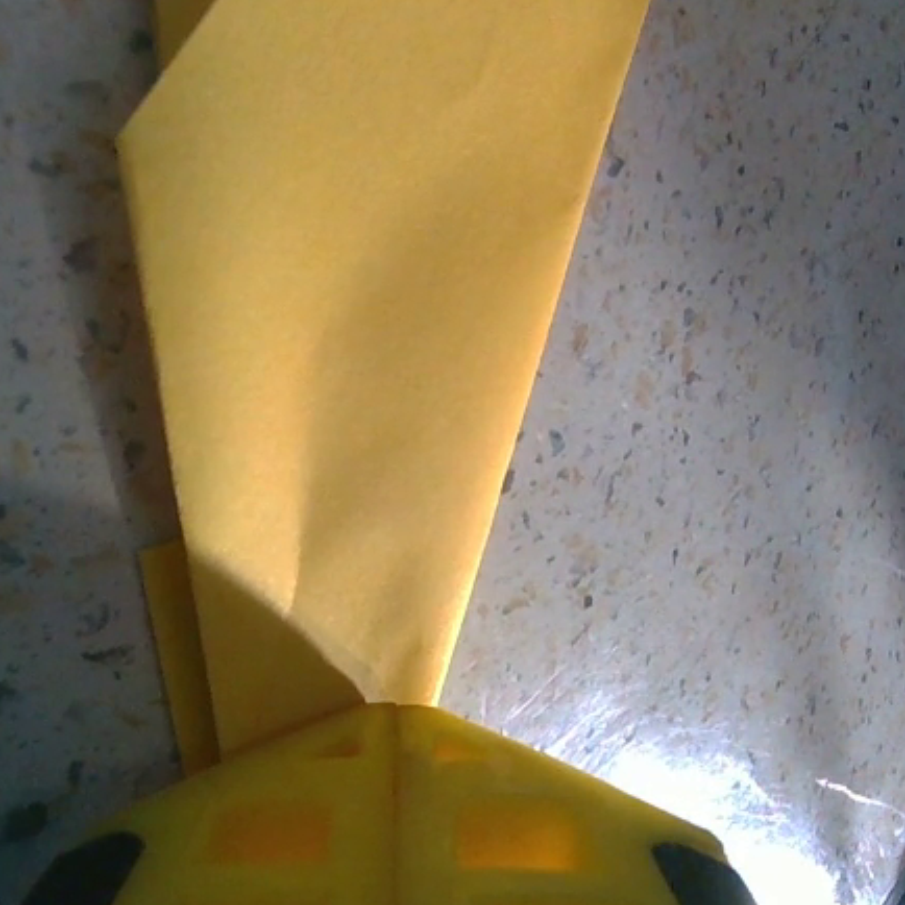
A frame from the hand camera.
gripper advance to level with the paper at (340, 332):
0.6 centimetres
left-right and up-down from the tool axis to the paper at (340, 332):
0.5 centimetres left; 4.8 centimetres up
